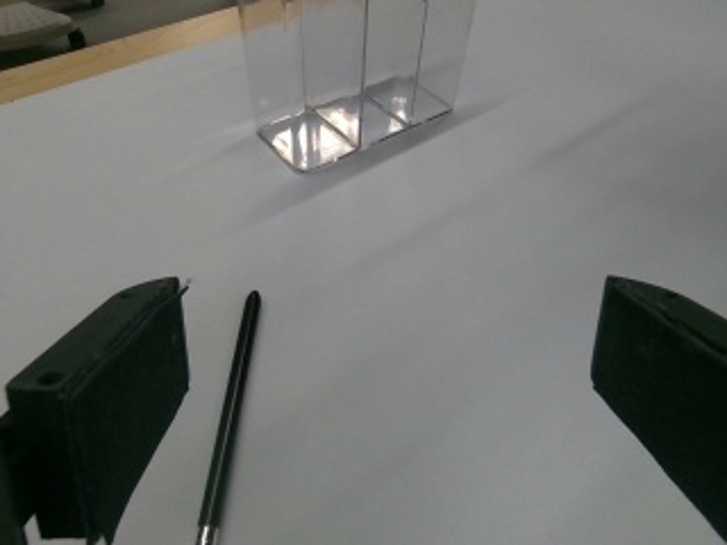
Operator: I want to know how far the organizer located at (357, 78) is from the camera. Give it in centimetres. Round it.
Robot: about 27 cm
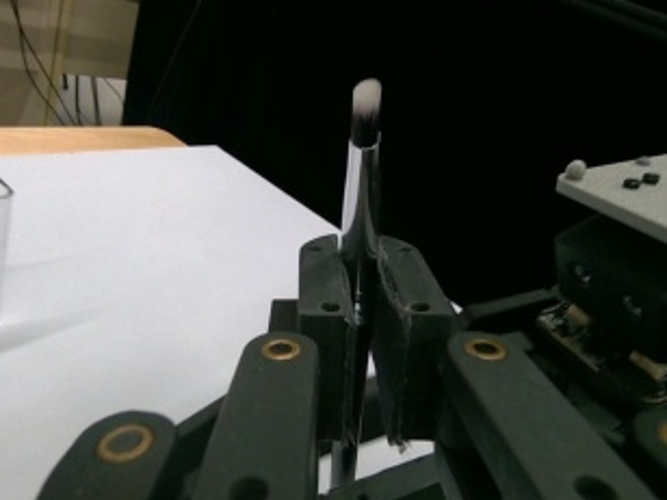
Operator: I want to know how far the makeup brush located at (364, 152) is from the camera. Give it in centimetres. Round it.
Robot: about 9 cm
